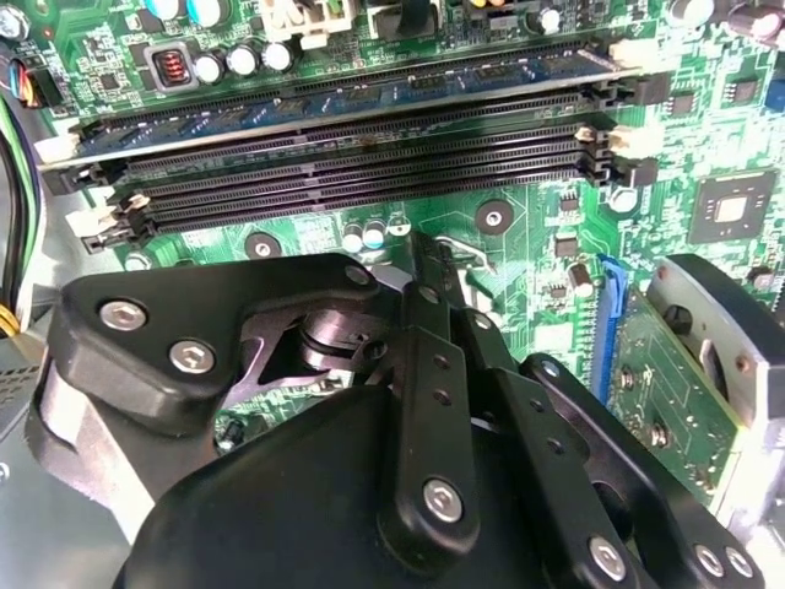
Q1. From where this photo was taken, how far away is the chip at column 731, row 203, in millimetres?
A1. about 146mm

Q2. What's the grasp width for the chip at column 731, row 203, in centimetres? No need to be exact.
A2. about 2cm

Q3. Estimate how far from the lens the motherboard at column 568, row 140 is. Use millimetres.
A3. about 132mm

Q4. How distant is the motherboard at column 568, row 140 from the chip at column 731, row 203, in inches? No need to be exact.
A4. about 2in

